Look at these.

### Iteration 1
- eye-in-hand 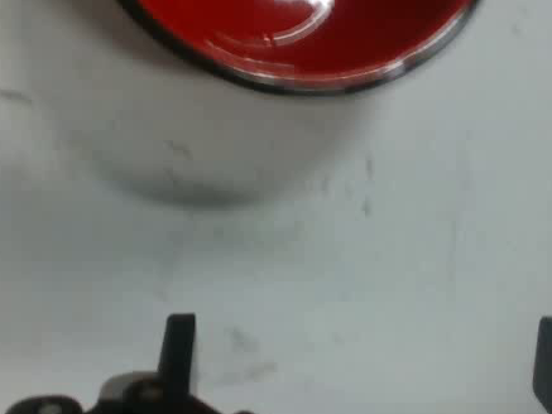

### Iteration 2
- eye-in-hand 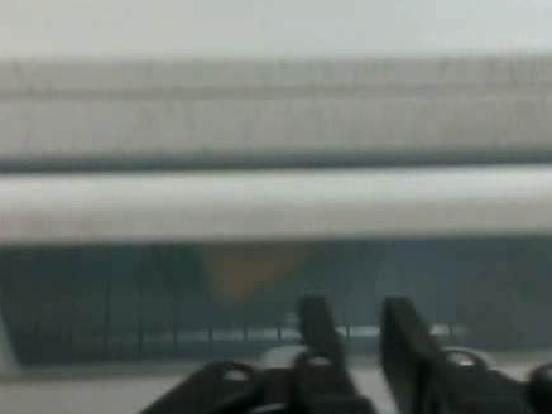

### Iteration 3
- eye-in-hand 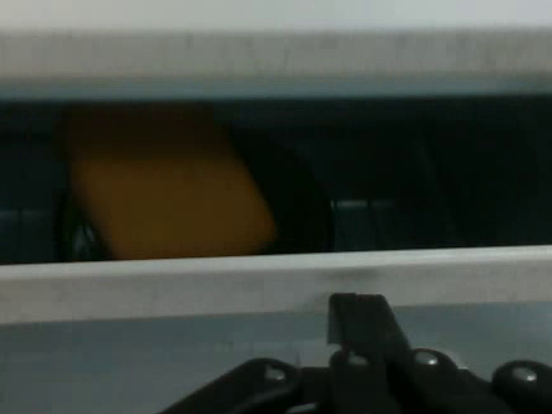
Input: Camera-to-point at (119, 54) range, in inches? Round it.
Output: about 9 inches
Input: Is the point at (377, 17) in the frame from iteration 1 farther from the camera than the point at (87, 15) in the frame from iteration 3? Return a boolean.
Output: true
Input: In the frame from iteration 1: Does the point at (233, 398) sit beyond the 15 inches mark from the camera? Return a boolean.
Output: false
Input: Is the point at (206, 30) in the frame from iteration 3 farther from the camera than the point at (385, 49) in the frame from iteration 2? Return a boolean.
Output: false
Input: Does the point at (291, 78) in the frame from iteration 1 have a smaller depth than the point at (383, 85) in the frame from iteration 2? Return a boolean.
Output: true
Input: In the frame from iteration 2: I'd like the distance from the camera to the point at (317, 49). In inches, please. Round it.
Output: about 12 inches
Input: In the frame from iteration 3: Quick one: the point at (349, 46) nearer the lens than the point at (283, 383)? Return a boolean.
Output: false
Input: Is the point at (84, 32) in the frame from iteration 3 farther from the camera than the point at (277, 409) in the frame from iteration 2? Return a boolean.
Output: true
